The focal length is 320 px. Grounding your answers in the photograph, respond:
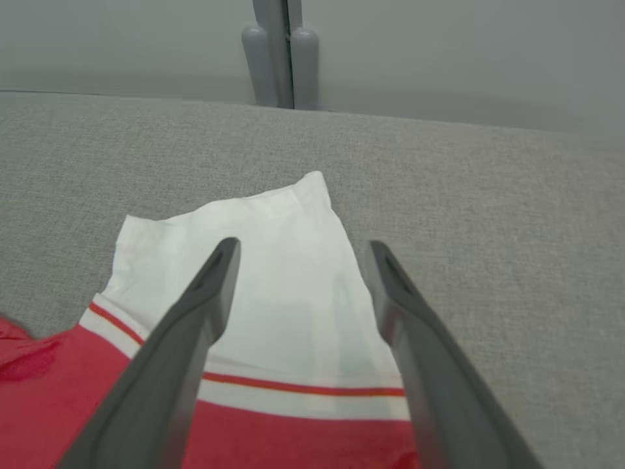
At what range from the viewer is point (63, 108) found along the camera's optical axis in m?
0.24

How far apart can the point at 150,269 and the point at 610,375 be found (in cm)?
23.9

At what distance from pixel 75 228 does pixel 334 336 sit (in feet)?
0.54

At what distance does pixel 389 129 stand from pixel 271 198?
102 millimetres

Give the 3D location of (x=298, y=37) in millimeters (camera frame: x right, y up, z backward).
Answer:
(-19, 269, -426)

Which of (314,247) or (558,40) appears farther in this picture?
(558,40)

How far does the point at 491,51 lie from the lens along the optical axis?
1.334 ft

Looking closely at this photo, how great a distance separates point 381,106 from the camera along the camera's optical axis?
1.725ft

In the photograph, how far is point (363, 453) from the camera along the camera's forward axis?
0.444 ft

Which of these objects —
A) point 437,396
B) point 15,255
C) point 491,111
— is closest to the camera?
point 437,396

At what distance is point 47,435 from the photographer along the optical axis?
0.14m

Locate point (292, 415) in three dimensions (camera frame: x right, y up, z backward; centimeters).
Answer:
(-0.9, -8.2, -14.4)

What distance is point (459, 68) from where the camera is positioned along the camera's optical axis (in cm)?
43.7

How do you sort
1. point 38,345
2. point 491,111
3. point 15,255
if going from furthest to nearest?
1. point 491,111
2. point 15,255
3. point 38,345

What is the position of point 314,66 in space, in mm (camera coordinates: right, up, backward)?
(2, 250, -468)

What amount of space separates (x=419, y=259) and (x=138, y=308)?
0.15 meters

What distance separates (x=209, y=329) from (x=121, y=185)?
0.540 feet

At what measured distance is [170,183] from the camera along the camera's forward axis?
7.84 inches

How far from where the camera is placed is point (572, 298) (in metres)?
0.17

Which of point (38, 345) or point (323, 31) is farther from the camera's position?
point (323, 31)

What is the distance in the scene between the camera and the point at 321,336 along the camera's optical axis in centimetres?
15.7

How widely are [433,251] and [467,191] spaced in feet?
0.16
